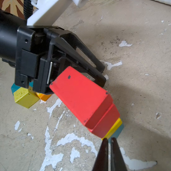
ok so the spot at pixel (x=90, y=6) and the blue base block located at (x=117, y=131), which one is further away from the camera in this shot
The spot at pixel (x=90, y=6)
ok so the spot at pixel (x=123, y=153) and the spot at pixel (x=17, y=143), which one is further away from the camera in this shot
The spot at pixel (x=17, y=143)
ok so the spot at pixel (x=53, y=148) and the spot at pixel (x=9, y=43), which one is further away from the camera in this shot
The spot at pixel (x=53, y=148)
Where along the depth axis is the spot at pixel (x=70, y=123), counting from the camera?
7.4 inches
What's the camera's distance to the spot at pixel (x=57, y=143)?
7.1 inches
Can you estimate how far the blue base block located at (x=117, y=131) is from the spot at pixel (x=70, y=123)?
3.4 inches
